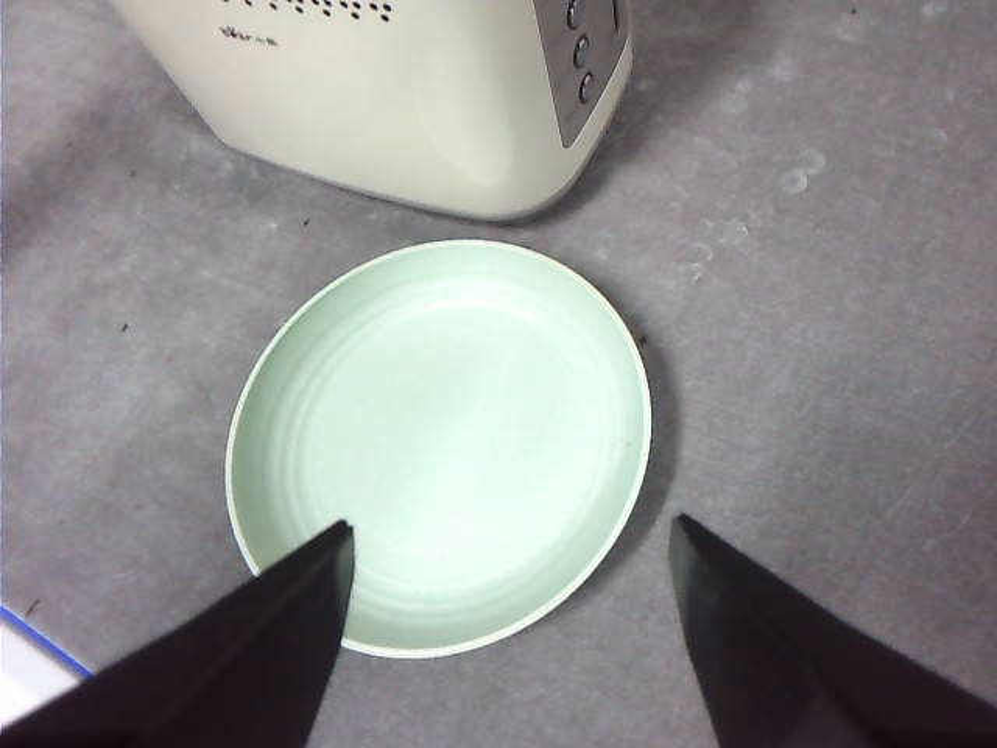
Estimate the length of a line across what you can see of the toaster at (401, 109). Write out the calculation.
Actual span: about 23.6 cm
Endpoints: (197, 109), (612, 109)
Span in the image = 612 - 197 = 415 px
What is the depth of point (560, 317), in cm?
34.8
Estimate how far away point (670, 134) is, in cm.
39.7
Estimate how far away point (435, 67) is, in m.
0.283
